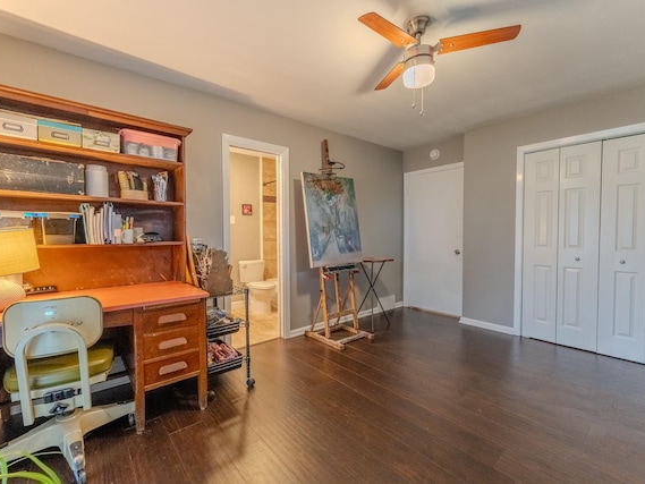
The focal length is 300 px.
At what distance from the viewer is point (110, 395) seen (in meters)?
2.23

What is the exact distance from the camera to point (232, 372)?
2641 mm

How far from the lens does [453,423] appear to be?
198cm

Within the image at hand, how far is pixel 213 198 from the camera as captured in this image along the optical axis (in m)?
2.79

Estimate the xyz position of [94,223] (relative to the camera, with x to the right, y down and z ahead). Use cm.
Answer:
(-159, -13, 204)

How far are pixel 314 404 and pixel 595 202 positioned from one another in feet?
10.8

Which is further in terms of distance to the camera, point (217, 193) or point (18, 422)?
point (217, 193)

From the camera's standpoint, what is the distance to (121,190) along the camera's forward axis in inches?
85.7

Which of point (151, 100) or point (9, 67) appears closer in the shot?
point (9, 67)

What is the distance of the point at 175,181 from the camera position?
8.15 feet

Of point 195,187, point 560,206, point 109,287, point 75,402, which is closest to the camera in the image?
point 75,402

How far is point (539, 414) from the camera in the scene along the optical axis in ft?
6.87

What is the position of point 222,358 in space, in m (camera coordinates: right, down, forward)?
(-0.80, 0.93, 2.38)

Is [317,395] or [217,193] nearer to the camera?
[317,395]

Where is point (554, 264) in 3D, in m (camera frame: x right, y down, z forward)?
(2.49, 0.24, 3.37)

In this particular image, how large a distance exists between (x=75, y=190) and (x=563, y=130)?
442 cm

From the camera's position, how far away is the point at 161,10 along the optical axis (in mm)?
1731

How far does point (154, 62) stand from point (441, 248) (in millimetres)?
3982

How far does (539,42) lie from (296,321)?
323cm

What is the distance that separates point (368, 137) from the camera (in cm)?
412

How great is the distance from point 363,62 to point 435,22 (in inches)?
21.8

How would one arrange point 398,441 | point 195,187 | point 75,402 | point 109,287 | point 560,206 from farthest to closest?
point 560,206, point 195,187, point 109,287, point 398,441, point 75,402

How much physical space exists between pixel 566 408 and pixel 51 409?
3148mm
